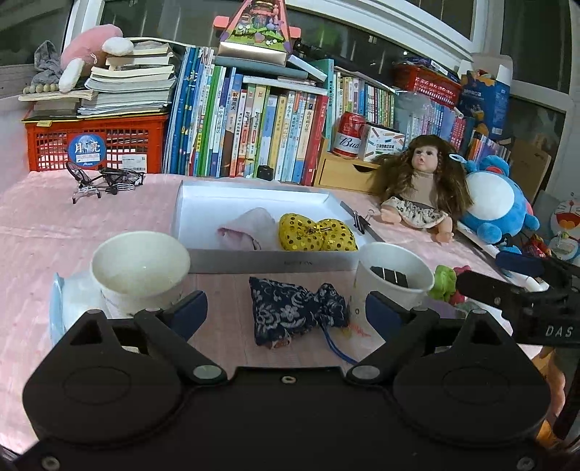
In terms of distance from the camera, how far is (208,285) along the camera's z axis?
0.289m

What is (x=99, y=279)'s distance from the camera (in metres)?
0.149

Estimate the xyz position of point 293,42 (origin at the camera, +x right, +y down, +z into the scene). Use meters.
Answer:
(0.014, -0.483, 0.583)

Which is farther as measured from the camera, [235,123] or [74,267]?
[235,123]

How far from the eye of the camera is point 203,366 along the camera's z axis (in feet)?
0.201

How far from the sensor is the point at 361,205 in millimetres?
621

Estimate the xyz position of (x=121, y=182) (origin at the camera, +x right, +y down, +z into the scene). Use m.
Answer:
(-0.333, -0.091, 0.461)

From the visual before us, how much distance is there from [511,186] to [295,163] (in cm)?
54.8

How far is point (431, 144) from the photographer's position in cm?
54.8

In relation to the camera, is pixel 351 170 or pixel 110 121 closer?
pixel 110 121

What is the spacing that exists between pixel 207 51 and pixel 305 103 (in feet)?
0.868

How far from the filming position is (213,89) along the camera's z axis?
0.526 metres

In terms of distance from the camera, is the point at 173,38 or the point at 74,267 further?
the point at 173,38

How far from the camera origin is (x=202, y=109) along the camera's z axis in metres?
0.531

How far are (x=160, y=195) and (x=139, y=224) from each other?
0.114m

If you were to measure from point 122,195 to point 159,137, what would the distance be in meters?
0.152

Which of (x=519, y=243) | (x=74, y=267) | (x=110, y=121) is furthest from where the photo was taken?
(x=519, y=243)

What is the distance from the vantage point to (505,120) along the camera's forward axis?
656 mm

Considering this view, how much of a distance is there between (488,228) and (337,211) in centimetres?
33.9

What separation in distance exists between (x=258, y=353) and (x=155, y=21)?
0.954 m

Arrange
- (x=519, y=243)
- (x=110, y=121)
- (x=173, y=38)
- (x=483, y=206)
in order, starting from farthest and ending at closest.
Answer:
(x=173, y=38), (x=519, y=243), (x=483, y=206), (x=110, y=121)

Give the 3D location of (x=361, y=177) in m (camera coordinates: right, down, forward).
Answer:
(0.194, -0.135, 0.693)

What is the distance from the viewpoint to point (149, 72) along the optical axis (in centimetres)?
42.6
